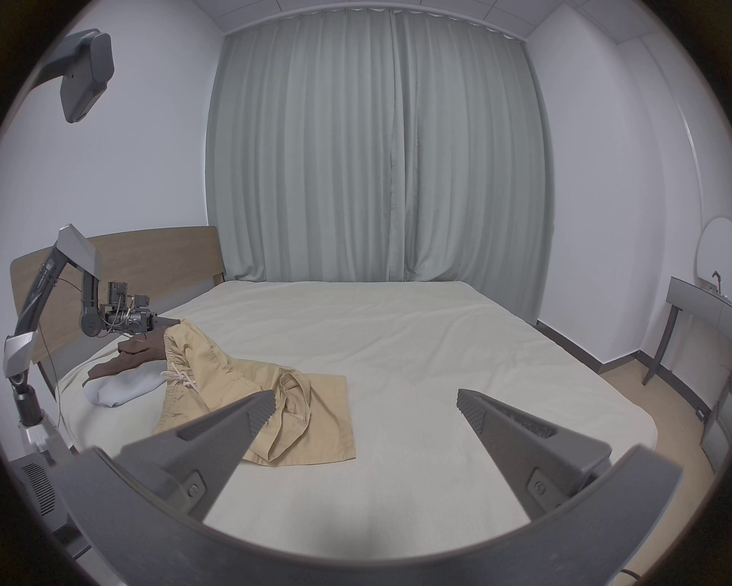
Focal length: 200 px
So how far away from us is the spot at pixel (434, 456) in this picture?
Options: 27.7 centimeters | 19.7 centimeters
27.7 centimeters
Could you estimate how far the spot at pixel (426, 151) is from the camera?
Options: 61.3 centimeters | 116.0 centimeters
116.0 centimeters
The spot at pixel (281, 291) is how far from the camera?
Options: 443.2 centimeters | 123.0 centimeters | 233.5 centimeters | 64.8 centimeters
123.0 centimeters
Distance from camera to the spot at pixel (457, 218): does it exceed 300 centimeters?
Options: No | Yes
No
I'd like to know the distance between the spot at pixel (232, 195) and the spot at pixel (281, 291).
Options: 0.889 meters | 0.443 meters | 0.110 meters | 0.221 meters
0.889 meters
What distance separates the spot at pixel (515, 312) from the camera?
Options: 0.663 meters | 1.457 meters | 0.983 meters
1.457 meters
